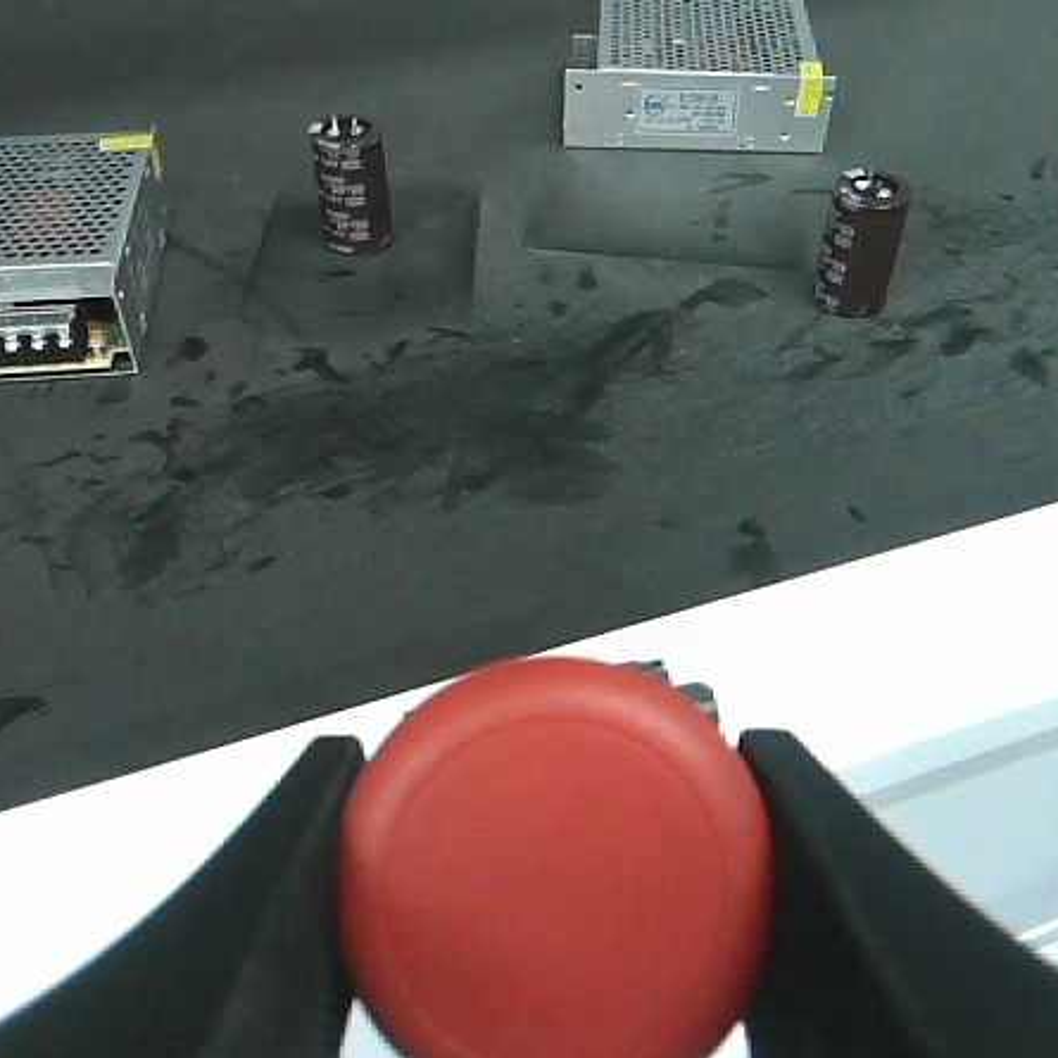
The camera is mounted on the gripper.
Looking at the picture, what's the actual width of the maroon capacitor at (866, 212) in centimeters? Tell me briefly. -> The maroon capacitor at (866, 212): about 3.0cm.
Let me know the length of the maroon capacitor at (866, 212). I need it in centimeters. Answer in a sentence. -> It measures roughly 5.5cm.
